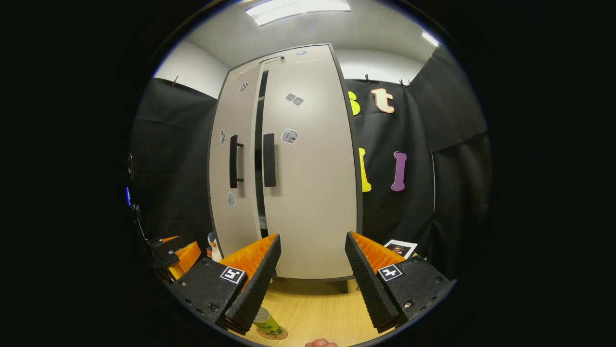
Query: Give the depth of the point at (274, 145) relative to the camera. A rough figure will do.
Result: About 14 inches
Query: What depth does the camera see the point at (330, 230) at? A rough figure will do.
Result: About 14 inches
Query: depth of the point at (279, 174)
A rough figure will do.
Result: About 14 inches
Query: From the camera's point of view, which is nearer: the point at (284, 199) or the point at (403, 194)?
Result: The point at (284, 199)
